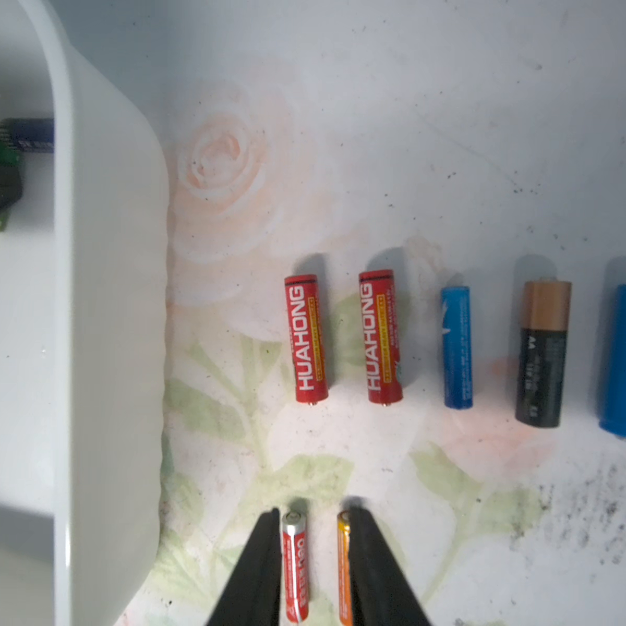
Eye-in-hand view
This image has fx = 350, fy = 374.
Operator: Determine the left-right offset of the red battery at (379, 324) from the fingertips.
Robot: 0.028 m to the right
Operator: What's the approach distance from the fingertips to the dark blue battery at (455, 296)?
Robot: 0.056 m
Operator: right of the claw: the dark blue battery at (455, 296)?
Robot: Yes
Operator: In the gripper's own coordinates, how far up or down is the red battery at (379, 324) from its approach axis?
Robot: 0.028 m up
Operator: Report the distance the red battery at (379, 324) lies ahead of the fingertips along the gripper's heading.
Robot: 0.054 m
Operator: In camera terms, does the TCP go up or down to point at the dark blue battery at (455, 296)?
Robot: Up
